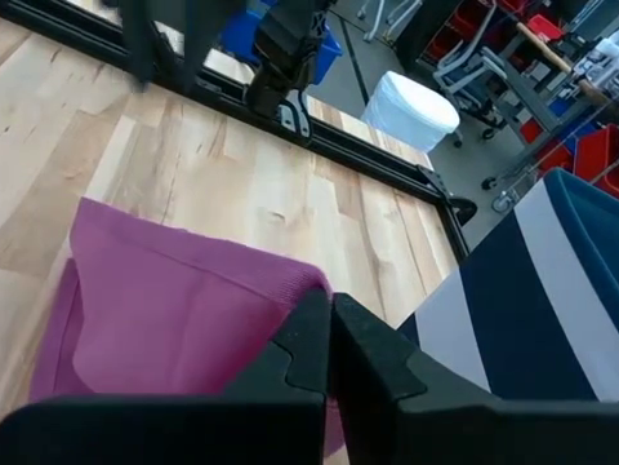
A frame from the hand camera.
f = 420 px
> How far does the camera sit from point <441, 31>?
about 372.9 centimeters
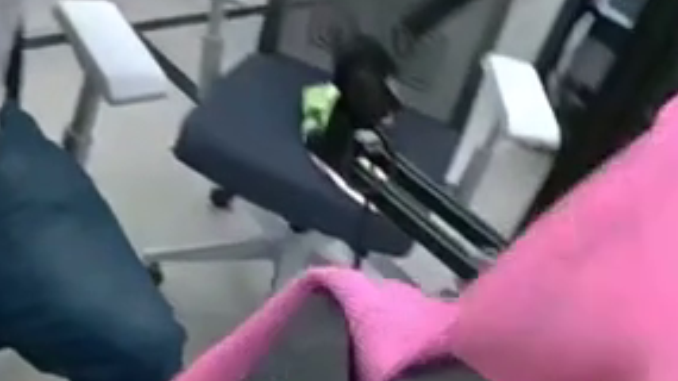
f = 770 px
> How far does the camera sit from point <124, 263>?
about 96.4 centimeters
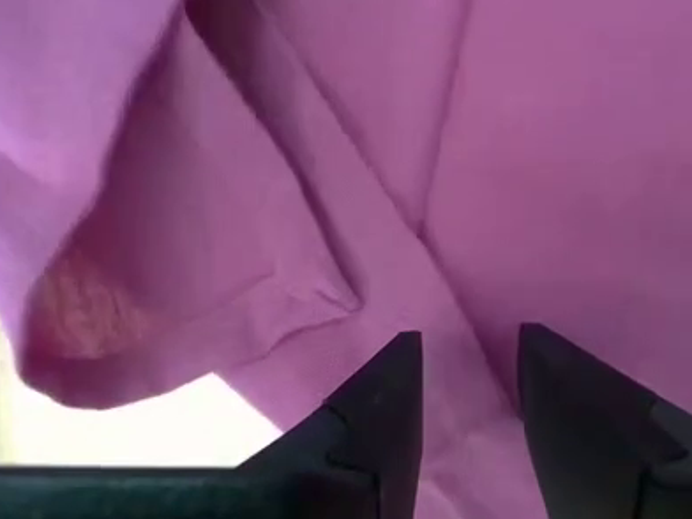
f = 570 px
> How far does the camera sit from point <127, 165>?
about 13.9 centimeters
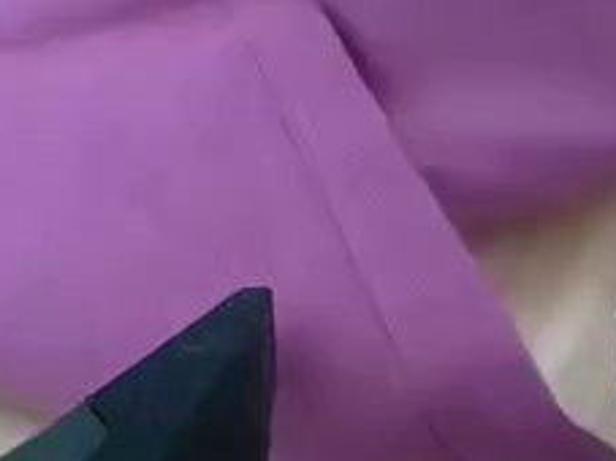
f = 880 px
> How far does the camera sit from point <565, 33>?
about 11.8 centimeters
